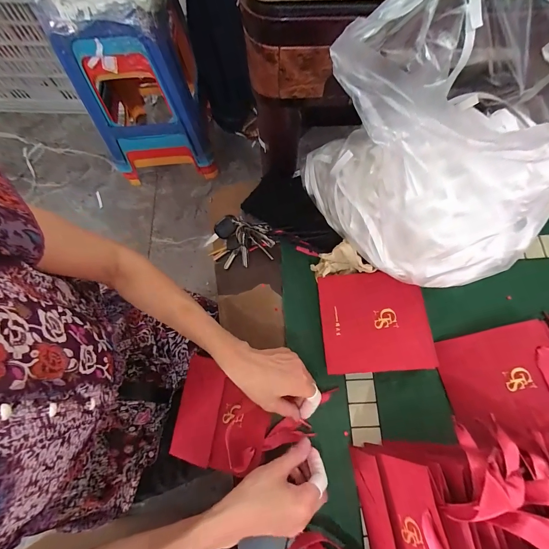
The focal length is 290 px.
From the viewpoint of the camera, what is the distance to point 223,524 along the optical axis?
1.001ft

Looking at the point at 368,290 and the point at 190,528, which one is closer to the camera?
the point at 190,528

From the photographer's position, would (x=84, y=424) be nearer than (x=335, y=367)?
Yes

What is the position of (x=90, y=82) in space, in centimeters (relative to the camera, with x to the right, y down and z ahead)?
(-50.6, -52.4, 81.3)

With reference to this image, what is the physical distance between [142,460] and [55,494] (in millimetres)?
142

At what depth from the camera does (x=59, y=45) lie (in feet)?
2.381

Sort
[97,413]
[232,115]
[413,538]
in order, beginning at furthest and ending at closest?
[232,115] > [97,413] > [413,538]

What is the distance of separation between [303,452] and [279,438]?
0.041m

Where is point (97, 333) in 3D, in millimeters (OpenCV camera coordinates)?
(-217, 73, 356)

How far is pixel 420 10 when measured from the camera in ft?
0.943

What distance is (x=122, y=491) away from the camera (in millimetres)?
438

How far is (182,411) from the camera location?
433mm

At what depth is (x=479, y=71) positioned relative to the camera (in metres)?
0.354

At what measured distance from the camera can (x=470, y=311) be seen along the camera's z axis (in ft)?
1.484

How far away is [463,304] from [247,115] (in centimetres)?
98.4

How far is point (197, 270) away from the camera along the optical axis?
42.19 inches

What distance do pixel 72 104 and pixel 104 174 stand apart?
0.346m

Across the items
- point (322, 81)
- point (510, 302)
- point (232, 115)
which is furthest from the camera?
point (232, 115)

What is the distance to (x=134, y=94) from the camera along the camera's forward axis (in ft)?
3.833

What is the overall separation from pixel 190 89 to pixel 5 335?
108.1cm

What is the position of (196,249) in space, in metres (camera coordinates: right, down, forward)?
(-0.276, -0.087, 1.031)

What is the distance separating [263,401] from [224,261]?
0.769 ft

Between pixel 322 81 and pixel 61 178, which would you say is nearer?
pixel 322 81
